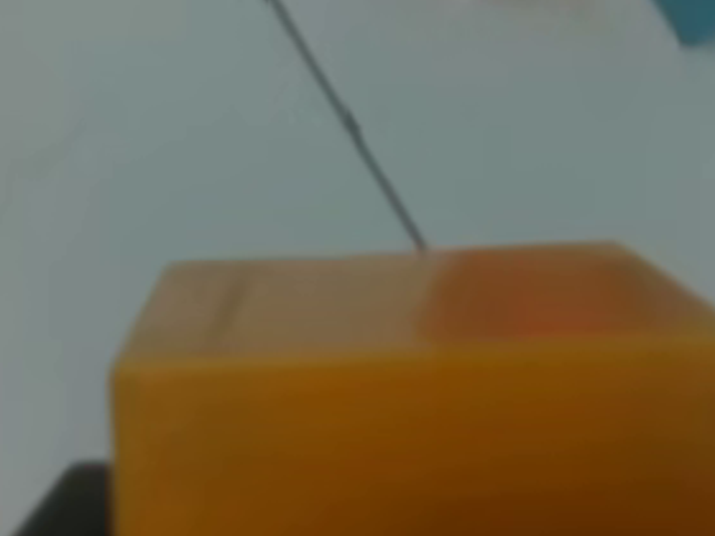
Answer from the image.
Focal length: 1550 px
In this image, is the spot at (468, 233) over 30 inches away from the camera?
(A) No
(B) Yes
A
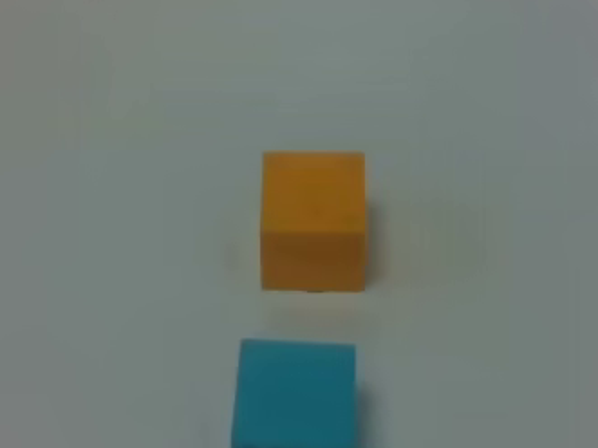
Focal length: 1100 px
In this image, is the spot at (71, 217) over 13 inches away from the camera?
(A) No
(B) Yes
B
